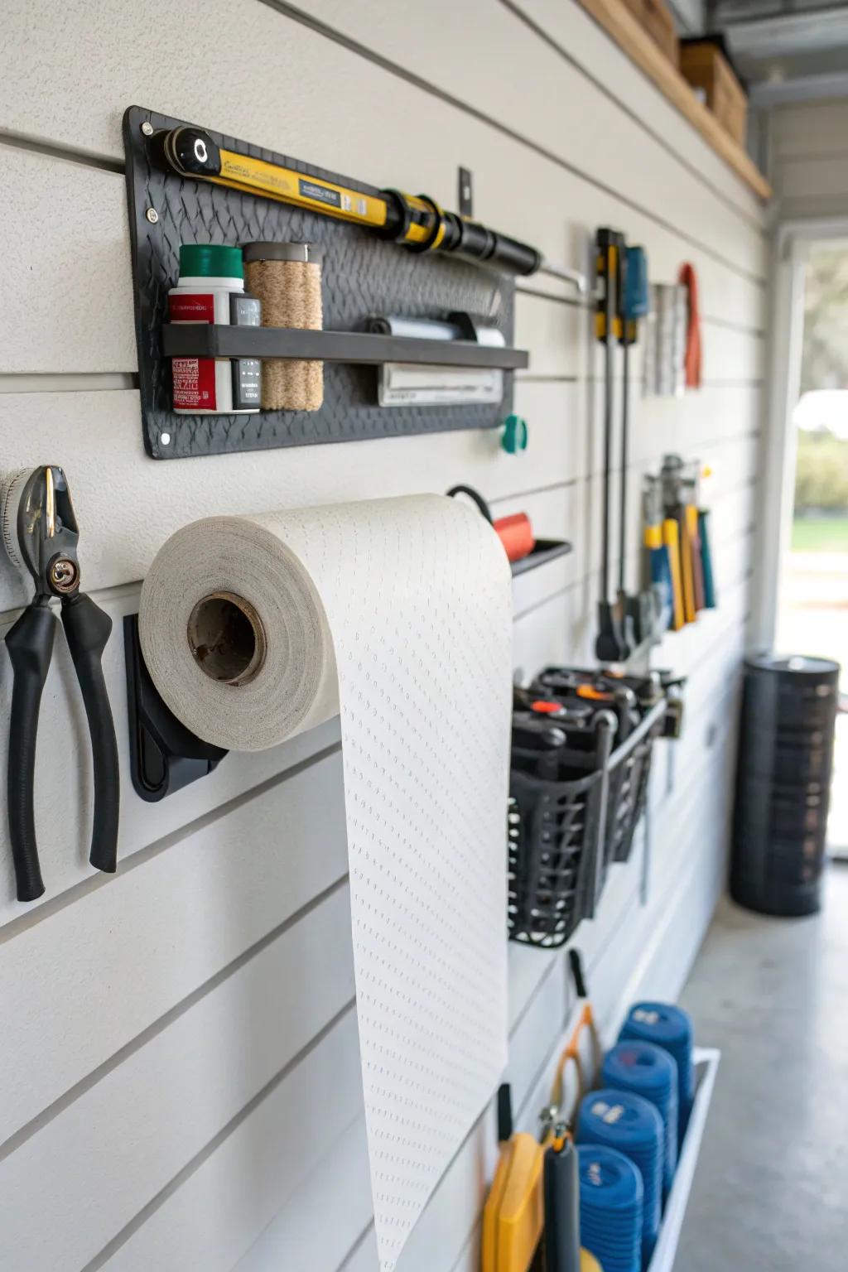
Based on the photo, the length of the twine roll at (287, 310) is estimated at 0.11 m.
At its longest, the white bottle with red label at (204, 306) measures roughly 0.10 m.
Measured along its longest side, the hand tool in basket at (607, 334) is about 0.46 m.
Comparing how far the twine roll at (287, 310) and the blue handled tool at (629, 334) are from the camera, the farther is the blue handled tool.
The physical length of the blue handled tool at (629, 334) comes to roughly 0.43 m.
Measured from the camera, the closer of the yellow handled tool at (346, 201) and the black storage basket at (556, 849) is the yellow handled tool.
